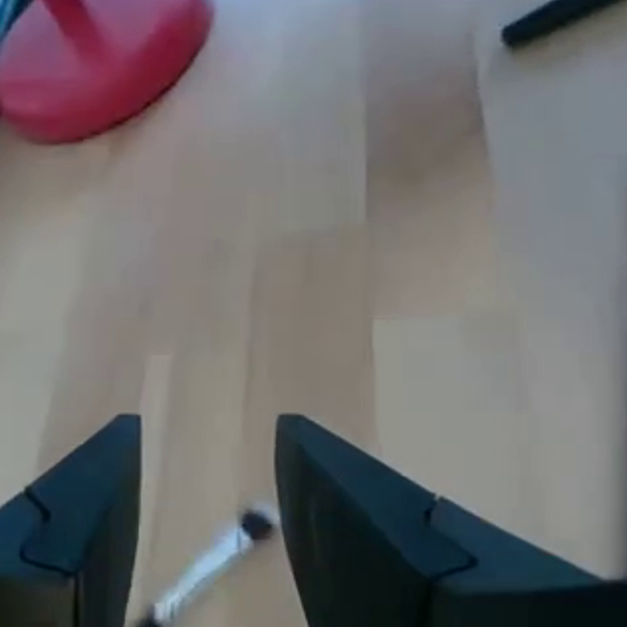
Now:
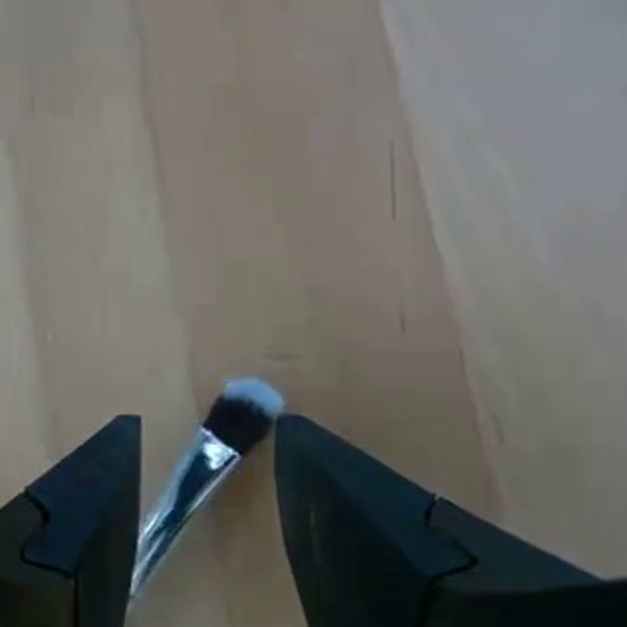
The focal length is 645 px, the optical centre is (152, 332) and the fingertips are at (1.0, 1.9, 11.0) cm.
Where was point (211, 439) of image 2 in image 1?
[239, 531]
